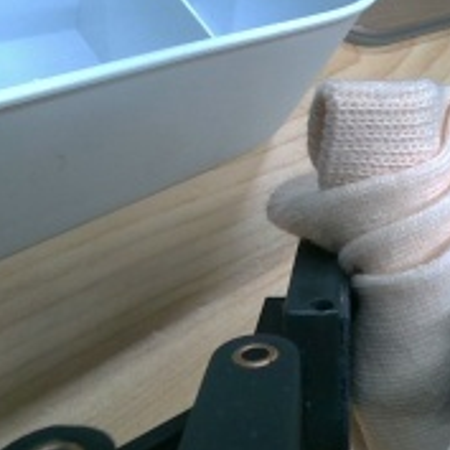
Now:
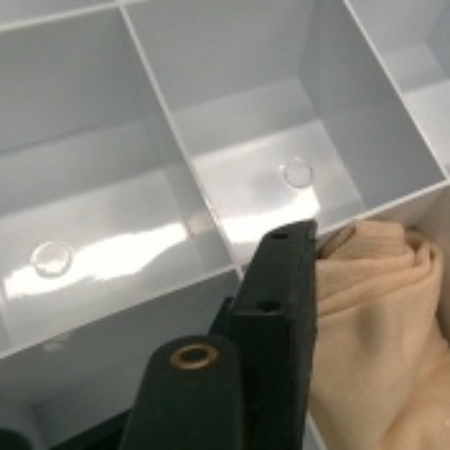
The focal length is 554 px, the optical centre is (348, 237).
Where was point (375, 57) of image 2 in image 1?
out of view
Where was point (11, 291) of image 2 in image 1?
out of view
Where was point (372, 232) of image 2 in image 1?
moved
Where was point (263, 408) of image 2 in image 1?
on the gripper
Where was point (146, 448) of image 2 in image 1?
on the gripper
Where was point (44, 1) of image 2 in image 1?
out of view
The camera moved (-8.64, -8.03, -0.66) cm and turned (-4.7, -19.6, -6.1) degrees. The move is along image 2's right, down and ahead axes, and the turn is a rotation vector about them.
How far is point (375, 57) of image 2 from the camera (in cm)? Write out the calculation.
In image 1: out of view, so can't triangulate
Depth ~ 15.9 cm
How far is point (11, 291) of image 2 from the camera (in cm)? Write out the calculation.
In image 1: out of view, so can't triangulate
Depth ~ 16.4 cm
